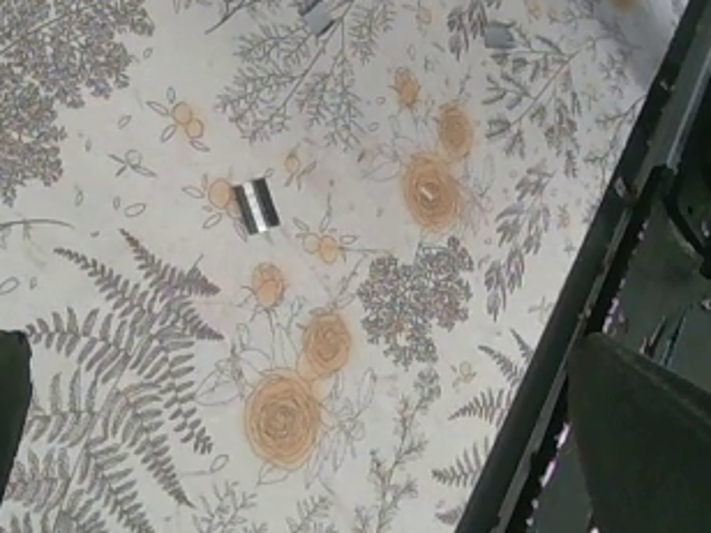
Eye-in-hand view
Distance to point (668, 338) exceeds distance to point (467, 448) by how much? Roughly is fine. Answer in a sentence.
How much farther point (668, 338) is than point (467, 448) from the camera: 13 cm.
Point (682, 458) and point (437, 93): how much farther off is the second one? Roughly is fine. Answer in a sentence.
The depth of point (437, 93) exceeds that of point (682, 458) by 37 cm.
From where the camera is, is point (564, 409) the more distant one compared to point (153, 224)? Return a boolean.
True
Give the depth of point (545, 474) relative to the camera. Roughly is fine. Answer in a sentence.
The distance from the camera to point (545, 474) comes out to 49 cm.
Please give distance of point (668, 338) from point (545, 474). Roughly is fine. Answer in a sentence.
The direct distance between point (668, 338) and point (545, 474) works out to 15 cm.
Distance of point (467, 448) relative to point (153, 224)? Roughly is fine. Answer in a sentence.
The real-world distance between point (153, 224) and point (467, 448) is approximately 20 cm.
